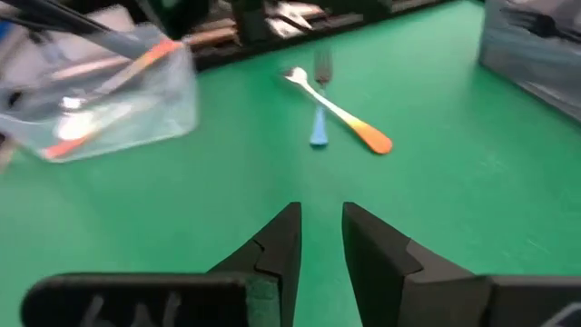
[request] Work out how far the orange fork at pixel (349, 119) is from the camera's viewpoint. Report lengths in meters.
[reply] 0.321 m.
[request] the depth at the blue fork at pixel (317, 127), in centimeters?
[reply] 32.4 cm.
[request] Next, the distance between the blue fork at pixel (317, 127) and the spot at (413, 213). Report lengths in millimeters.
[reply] 138 mm.
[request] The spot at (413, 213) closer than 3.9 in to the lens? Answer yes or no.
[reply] No.
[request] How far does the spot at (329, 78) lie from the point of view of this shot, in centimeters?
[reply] 39.1 cm.
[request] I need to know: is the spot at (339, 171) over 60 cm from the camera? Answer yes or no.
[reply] No.
